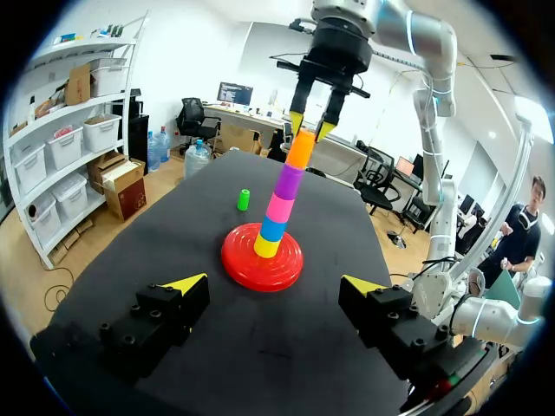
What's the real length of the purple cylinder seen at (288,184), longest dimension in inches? Best guess, 2 in.
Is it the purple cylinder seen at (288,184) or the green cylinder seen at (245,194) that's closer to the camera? Going with the purple cylinder.
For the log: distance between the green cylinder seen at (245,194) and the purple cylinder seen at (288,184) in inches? 9 in or so.
